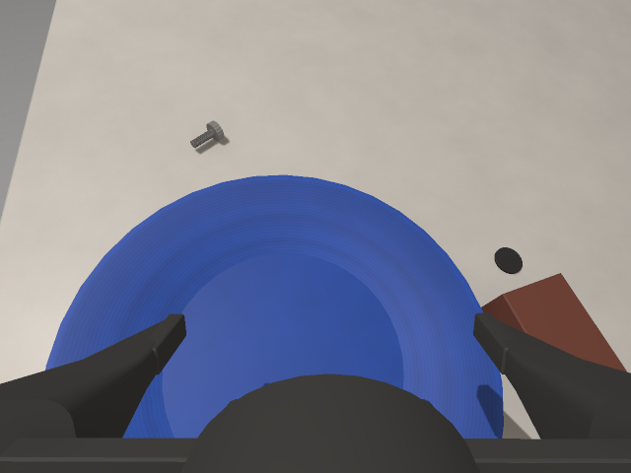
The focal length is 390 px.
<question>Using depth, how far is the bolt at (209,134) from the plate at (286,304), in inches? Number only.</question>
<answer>5.5</answer>
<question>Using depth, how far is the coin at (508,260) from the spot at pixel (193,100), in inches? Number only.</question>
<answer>10.6</answer>
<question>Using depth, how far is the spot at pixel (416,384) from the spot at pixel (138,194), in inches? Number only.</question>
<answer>8.5</answer>
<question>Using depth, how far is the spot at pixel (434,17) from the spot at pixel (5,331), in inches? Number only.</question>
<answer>17.8</answer>
